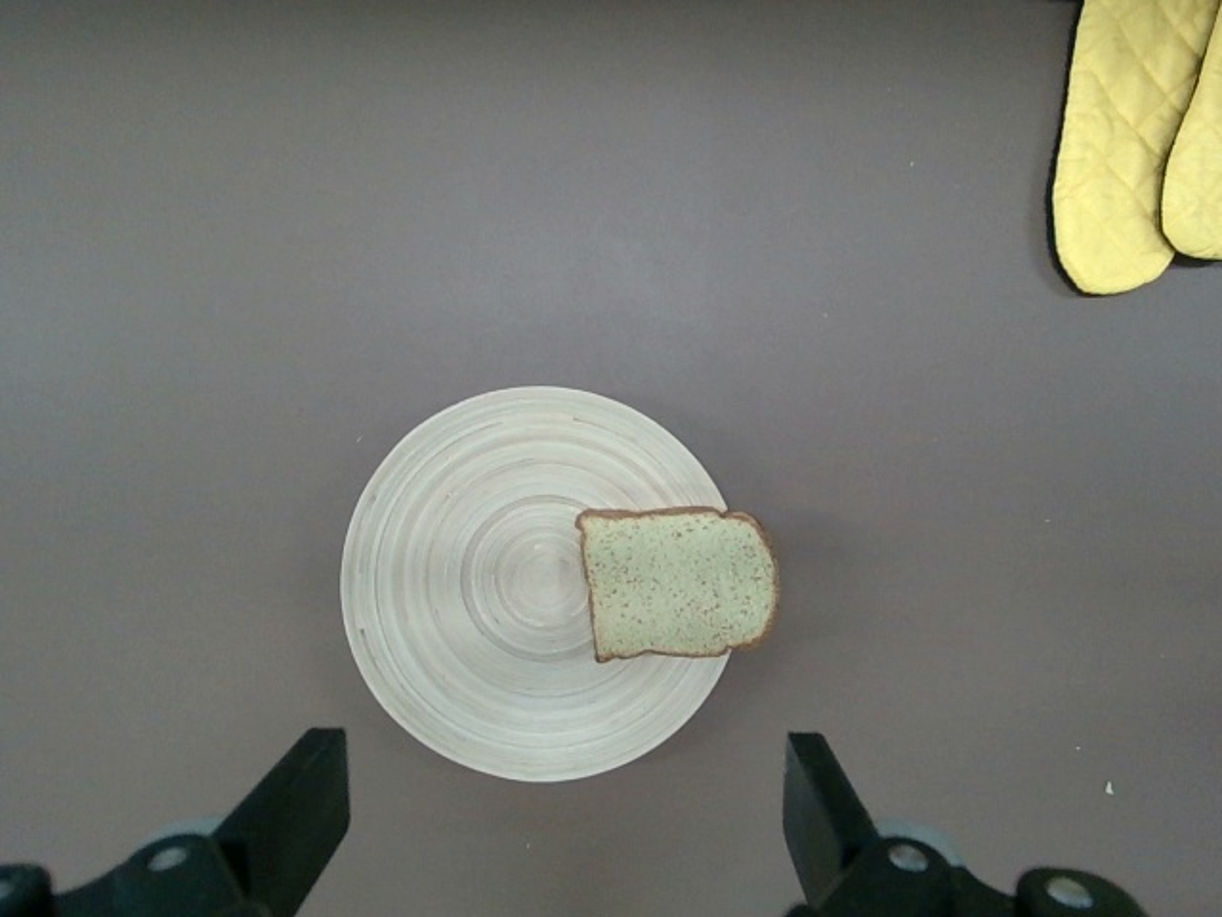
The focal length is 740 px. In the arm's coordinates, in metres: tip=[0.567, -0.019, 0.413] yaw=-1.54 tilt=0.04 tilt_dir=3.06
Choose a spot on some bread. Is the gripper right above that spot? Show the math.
Bread: pixel (684, 581)
Spot straight below the gripper: (605, 484)
Gap right in the image ≈ 0.056 m
Gap up in the image ≈ -0.068 m
Image right, in the arm's axes = (cos(yaw), sin(yaw)) = (cos(-1.54), sin(-1.54)) = (0.031, -1.000)
Image up, in the arm's axes = (-sin(yaw), cos(yaw)) = (1.000, 0.031)
Move = gap right × image right + gap up × image up = 0.056 × (0.031, -1.000) + (-0.068) × (1.000, 0.031) = (-0.066, -0.058) m
Goal = tip + move = (0.567, -0.019) + (-0.066, -0.058) = (0.501, -0.077) m
Length of the move = √((-0.066)² + (-0.058)²) = 0.088 m
Lined up (within 0.02 m)? 0.088 ≥ 0.02, so no
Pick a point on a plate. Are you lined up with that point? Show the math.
Plate: pixel (461, 581)
Spot straight below the gripper: (605, 484)
Gap right in the image ≈ -0.113 m
Gap up in the image ≈ -0.074 m
Image right, in the arm's axes = (cos(yaw), sin(yaw)) = (cos(-1.54), sin(-1.54)) = (0.031, -1.000)
Image up, in the arm's axes = (-sin(yaw), cos(yaw)) = (1.000, 0.031)
Move = gap right × image right + gap up × image up = -0.113 × (0.031, -1.000) + (-0.074) × (1.000, 0.031) = (-0.078, 0.111) m
Goal = tip + move = (0.567, -0.019) + (-0.078, 0.111) = (0.489, 0.092) m
Length of the move = √((-0.078)² + 0.111²) = 0.136 m
Lined up (within 0.02 m)? 0.136 ≥ 0.02, so no
